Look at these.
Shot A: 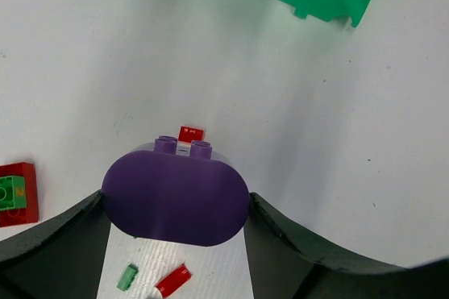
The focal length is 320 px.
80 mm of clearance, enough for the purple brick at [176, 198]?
yes
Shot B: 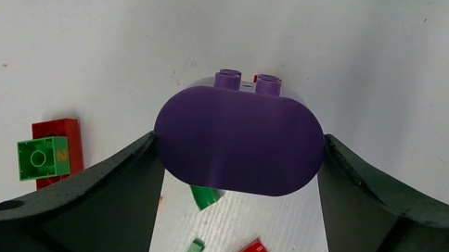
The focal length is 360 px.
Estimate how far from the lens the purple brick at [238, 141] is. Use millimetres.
131
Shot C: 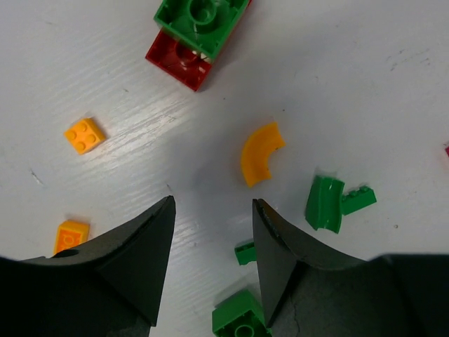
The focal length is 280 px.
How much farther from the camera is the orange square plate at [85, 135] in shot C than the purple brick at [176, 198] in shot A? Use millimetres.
31
